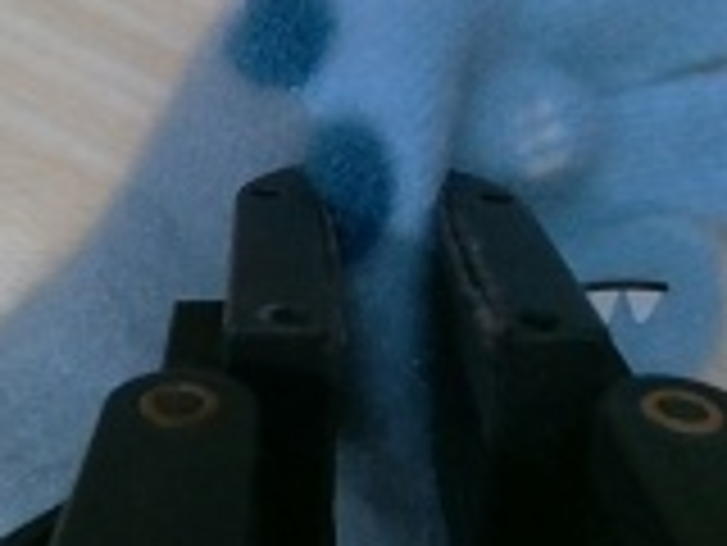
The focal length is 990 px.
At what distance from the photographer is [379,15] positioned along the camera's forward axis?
8.9cm

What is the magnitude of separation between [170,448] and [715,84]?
0.067m

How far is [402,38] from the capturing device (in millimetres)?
89

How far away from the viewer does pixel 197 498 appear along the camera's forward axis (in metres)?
0.059

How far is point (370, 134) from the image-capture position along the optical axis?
89 mm

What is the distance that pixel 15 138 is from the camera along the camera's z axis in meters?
0.126

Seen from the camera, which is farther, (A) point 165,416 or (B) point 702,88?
(B) point 702,88

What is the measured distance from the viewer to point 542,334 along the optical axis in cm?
7.2

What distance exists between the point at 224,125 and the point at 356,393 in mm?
28

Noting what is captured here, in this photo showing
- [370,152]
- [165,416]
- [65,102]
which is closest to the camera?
[165,416]

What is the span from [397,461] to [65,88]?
0.069 meters

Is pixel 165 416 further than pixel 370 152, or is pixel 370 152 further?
pixel 370 152

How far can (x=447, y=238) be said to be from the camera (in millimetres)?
86

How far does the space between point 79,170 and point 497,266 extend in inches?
2.67

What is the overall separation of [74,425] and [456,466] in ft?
0.128

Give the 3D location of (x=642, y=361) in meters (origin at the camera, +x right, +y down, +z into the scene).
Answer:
(0.027, 0.008, 0.102)

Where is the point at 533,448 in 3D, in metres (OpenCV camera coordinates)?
(0.012, 0.012, 0.072)

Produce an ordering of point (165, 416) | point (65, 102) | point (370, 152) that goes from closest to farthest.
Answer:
point (165, 416) → point (370, 152) → point (65, 102)

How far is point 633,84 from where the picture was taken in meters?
0.100

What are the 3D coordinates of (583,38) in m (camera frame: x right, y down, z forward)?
(0.021, -0.023, 0.096)

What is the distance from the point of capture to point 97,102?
12.6cm
